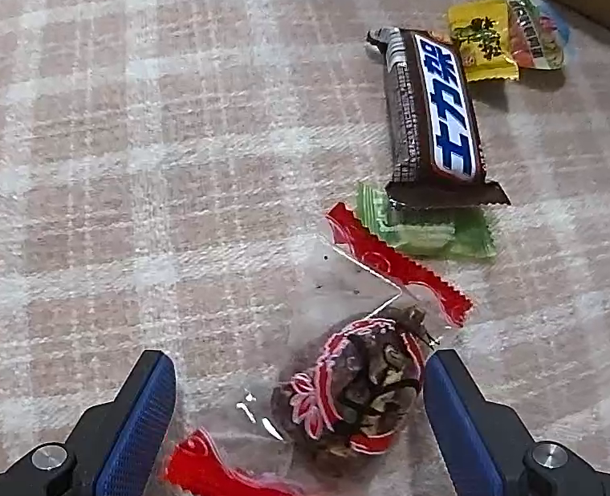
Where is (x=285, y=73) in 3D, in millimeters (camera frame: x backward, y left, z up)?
(-176, 7, 65)

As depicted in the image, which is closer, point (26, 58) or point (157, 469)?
point (157, 469)

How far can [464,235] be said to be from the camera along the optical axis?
161mm

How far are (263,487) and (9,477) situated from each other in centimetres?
6.0

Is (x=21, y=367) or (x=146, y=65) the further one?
(x=146, y=65)

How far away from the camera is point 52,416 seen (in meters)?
0.126

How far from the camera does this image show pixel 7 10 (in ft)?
0.557

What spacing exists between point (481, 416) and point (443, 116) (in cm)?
10.1

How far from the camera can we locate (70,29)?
0.559ft

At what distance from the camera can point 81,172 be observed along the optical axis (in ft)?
0.501

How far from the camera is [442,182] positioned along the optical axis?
0.154m

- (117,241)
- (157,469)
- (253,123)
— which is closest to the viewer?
(157,469)

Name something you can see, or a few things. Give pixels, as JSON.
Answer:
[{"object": "clear red-edged date packet", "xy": [350, 404]}]

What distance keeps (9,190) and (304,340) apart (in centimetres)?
11.1

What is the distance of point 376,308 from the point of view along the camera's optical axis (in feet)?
0.452

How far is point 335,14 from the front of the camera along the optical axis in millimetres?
189

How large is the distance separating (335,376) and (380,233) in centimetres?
5.8

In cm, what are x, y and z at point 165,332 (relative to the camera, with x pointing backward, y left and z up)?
(-13.9, 4.1, -2.5)
